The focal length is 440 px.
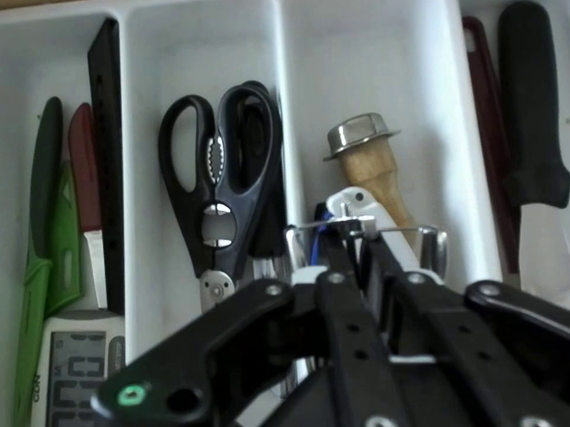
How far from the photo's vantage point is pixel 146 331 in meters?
0.236

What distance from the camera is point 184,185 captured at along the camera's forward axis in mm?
268

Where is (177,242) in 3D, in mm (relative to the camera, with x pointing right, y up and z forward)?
(-67, -18, 268)

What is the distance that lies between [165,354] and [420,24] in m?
0.254

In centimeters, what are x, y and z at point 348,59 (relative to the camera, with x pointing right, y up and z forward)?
(4.1, 10.0, 28.3)

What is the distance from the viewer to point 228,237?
0.836 ft

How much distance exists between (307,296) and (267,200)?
0.124m

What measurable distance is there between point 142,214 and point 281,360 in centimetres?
15.5

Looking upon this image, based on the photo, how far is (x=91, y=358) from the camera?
0.819 ft

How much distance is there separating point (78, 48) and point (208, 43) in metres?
0.086

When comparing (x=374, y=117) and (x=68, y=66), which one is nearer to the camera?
(x=374, y=117)

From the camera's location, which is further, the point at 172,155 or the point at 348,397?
the point at 172,155

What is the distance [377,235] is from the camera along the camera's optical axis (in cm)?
16.3

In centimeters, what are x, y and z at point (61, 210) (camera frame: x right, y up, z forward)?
(-14.4, 0.2, 27.5)

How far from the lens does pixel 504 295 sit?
0.119 m

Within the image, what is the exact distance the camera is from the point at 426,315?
104 mm

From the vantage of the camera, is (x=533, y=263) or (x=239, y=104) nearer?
(x=533, y=263)

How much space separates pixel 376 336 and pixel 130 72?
0.223 m

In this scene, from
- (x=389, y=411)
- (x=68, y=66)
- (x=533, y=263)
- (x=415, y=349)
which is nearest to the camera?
(x=389, y=411)

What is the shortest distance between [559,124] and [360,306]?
23.7 cm

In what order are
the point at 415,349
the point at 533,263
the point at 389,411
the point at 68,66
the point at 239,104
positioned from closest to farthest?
the point at 389,411
the point at 415,349
the point at 533,263
the point at 239,104
the point at 68,66

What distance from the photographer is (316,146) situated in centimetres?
27.5

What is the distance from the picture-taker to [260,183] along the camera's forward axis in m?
0.242
